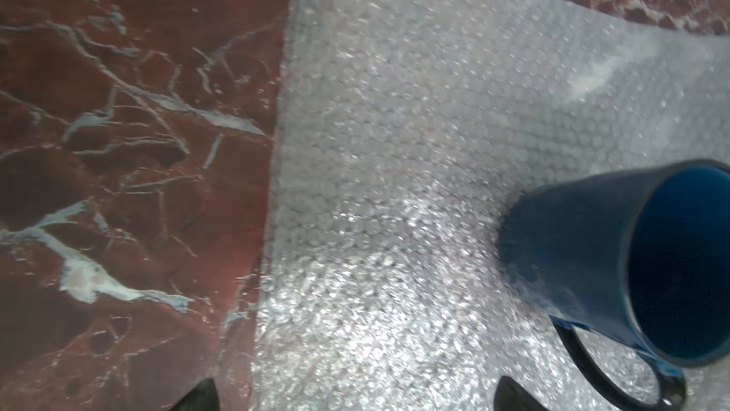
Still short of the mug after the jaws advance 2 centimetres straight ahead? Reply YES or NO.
YES.
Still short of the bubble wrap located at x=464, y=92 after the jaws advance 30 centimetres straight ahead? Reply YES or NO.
NO.
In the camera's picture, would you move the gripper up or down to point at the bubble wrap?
Up.
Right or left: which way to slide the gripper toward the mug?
Right.
